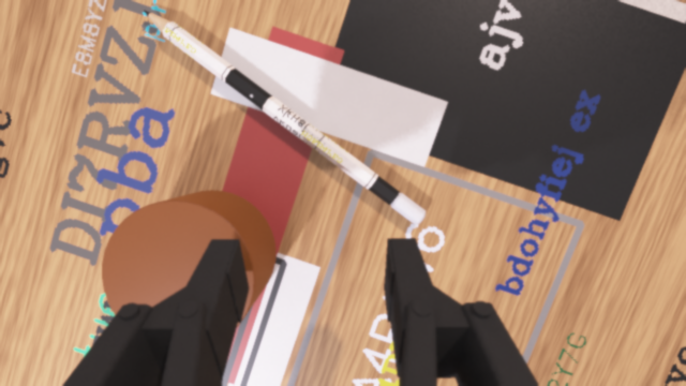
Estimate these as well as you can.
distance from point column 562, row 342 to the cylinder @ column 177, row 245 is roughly 171 millimetres
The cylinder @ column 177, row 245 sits 145 millimetres from the camera.
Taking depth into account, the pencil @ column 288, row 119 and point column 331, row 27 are 44 millimetres apart.
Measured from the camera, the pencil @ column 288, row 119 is 170 millimetres away.
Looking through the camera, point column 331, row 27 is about 172 millimetres away.
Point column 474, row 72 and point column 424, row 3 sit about 36 millimetres from each other.
